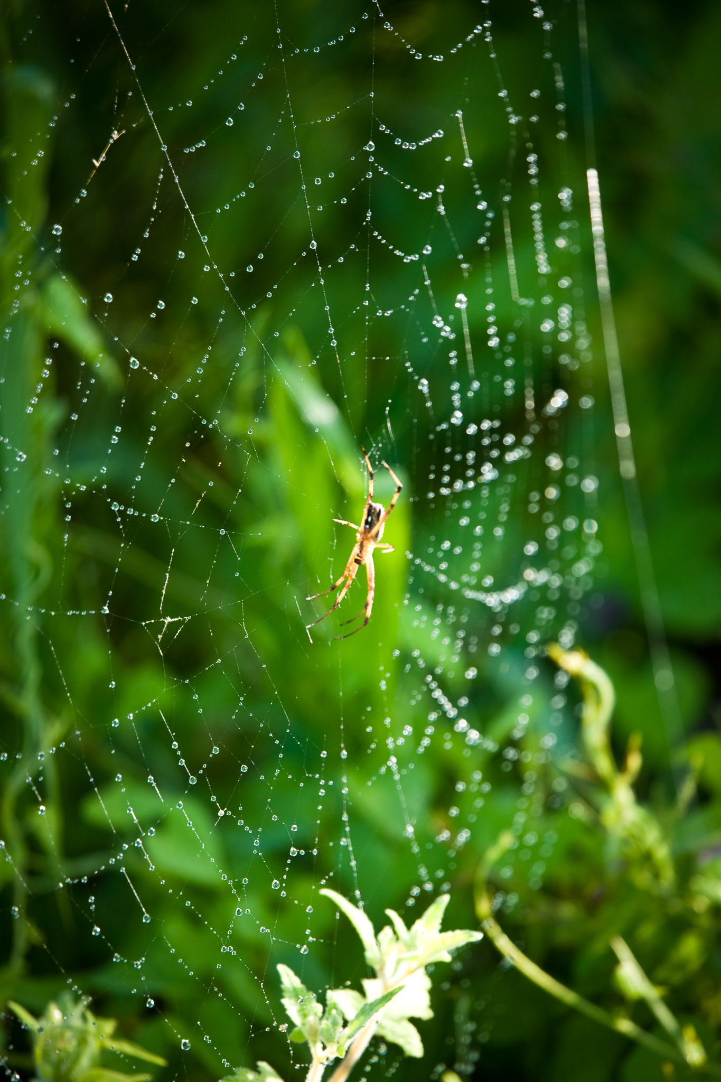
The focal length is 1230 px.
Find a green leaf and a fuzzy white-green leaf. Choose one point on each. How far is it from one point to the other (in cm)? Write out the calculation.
Green leaf: pixel (76, 325), depth ≈ 27.0 cm
Fuzzy white-green leaf: pixel (358, 925), depth ≈ 20.3 cm
Difference across the image ≈ 12.7 cm
Depth difference = 27.0 - 20.3 = 6.7 cm
Distance = sqrt(difference across the image^2 + depth difference^2) = sqrt(12.7^2 + 6.7^2) = 14.4 cm
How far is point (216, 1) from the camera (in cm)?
36.8
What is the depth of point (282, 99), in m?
0.364
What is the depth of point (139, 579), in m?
0.333
